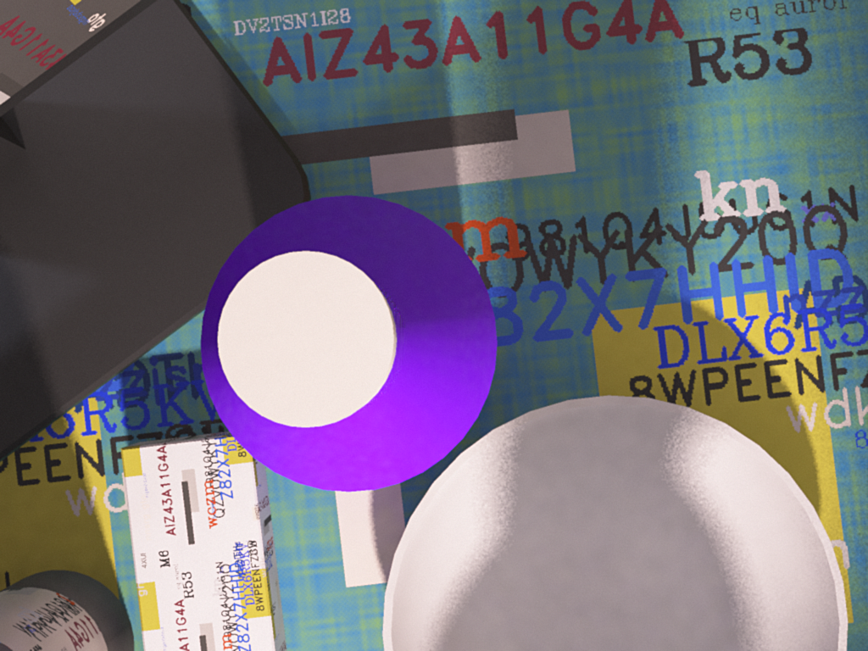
Operator: What's the distance from my viewpoint to the bottle at x=343, y=342? Use metres. No need to be exact. Reply in plain English.
Robot: Depth: 0.23 m.
Operator: what is distance of the spot at pixel x=689, y=393 to the camera
Use metres. No need to be exact. Reply in plain English.
Robot: Estimated at 0.53 m.
Operator: how far is it the spot at pixel x=246, y=635 to the bottle at x=343, y=342
Use metres. No need to be exact. Reply in plain English.
Robot: 0.29 m or so.
Operator: What's the distance from my viewpoint to the spot at pixel x=831, y=587? Use metres. No need to be exact. Reply in plain English.
Robot: The spot at pixel x=831, y=587 sits about 0.49 m away.
Operator: Which is farther away in this picture, the spot at pixel x=110, y=225 or the spot at pixel x=321, y=333? Reply in plain English.
Robot: I'd go with the spot at pixel x=110, y=225.
Operator: What distance is the spot at pixel x=609, y=625 from the camera at? Use metres. No need to be exact. Reply in plain English.
Robot: Close to 0.52 m.
Operator: How much distance separates the camera from the spot at pixel x=426, y=497? Use metres. No need to be exact. Reply in plain English.
Robot: Approximately 0.49 m.
Operator: What depth does the camera see the spot at pixel x=246, y=635 at? Use metres. No need to be exact. Reply in plain English.
Robot: Depth: 0.49 m.
